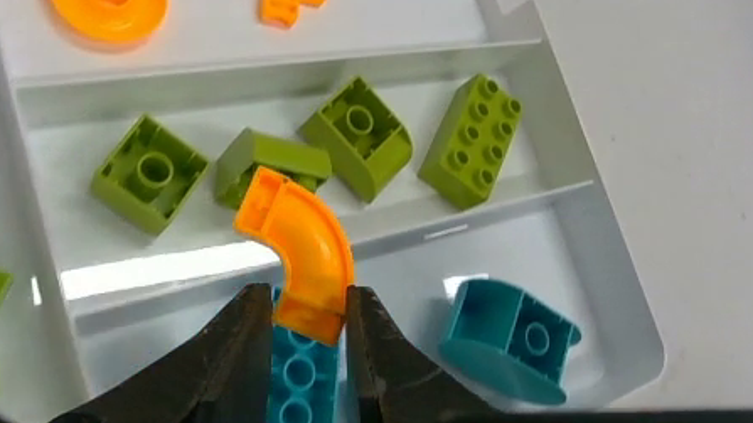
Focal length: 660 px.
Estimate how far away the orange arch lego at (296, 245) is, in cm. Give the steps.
Physical size ≈ 4.3 cm
Edge pixels: (263, 168), (336, 338)
Size in pixels = sqrt((336 - 263)^2 + (338 - 168)^2) = 185 px
Distance = focal length * physical size / size in pixels = 660 * 4.3 / 185 = 15.3 cm
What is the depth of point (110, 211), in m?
0.255
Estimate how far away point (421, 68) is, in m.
0.328
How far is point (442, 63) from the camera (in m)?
0.330
